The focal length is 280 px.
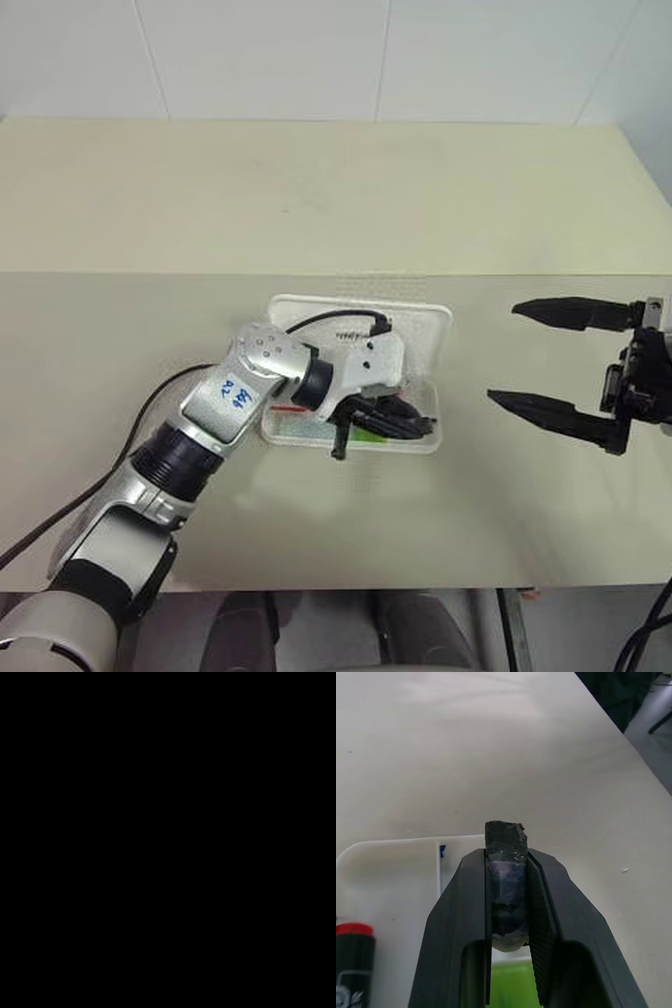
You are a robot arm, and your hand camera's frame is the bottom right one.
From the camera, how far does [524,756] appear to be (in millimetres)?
216

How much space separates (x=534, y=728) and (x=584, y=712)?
0.066 meters

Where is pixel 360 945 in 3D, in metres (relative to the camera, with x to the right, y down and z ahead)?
(-0.058, 0.043, 0.108)

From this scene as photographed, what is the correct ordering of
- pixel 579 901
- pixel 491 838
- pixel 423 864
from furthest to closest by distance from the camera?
pixel 423 864, pixel 491 838, pixel 579 901

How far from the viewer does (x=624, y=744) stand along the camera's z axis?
0.806 ft

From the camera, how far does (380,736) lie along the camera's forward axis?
21.0 centimetres

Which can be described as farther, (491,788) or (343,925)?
(491,788)

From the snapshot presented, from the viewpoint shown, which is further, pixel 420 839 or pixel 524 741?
pixel 524 741

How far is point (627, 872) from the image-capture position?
0.160 meters

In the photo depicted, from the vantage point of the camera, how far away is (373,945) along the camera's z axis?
4.44 inches

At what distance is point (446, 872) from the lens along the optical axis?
0.141 m

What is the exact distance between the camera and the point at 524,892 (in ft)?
0.269

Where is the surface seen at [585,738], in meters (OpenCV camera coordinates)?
(0.070, -0.088, 0.244)

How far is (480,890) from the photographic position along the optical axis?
6.9cm

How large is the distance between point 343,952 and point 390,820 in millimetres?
80

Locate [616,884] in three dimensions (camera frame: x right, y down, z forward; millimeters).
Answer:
(61, 24, 154)

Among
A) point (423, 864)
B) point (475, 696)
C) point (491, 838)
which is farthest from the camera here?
point (475, 696)

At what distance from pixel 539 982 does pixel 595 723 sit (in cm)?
25.3

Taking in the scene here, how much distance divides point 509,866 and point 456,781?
121 mm

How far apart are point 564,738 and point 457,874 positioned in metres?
0.202

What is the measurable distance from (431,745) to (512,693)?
0.122 meters

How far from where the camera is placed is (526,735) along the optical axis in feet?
0.771

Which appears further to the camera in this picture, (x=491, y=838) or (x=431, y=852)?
(x=431, y=852)
